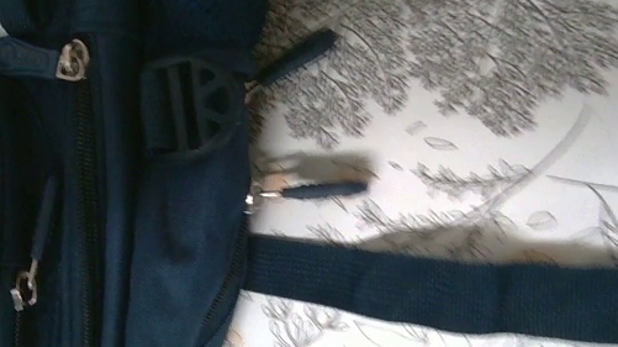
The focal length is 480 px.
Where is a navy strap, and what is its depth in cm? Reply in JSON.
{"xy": [532, 299], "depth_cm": 14.8}
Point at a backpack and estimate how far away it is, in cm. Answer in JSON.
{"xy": [52, 196], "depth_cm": 16.3}
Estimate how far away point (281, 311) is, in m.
0.198
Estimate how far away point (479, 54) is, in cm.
15.1
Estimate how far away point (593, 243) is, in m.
0.142
